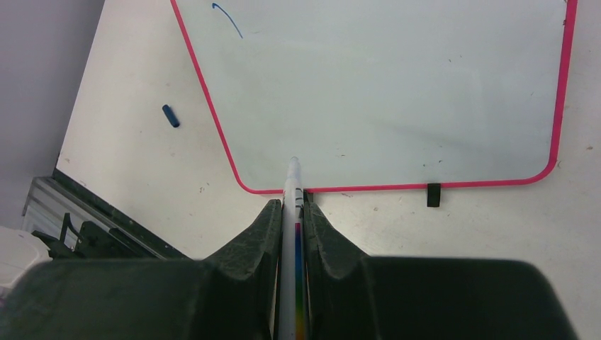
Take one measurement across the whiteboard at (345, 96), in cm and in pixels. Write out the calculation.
Physical size ~ 35.3 cm
Endpoints: (205, 96), (563, 96)
Apparent size = 563 - 205 = 358 px
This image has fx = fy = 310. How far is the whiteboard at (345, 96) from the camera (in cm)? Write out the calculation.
Distance = focal length * physical size / apparent size = 310 * 35.3 / 358 = 30.6 cm
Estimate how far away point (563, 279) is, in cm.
30.7
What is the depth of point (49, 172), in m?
0.67
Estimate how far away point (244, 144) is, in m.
0.39
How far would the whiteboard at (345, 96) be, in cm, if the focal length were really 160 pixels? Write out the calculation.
Distance = focal length * physical size / apparent size = 160 * 35.3 / 358 = 15.8 cm
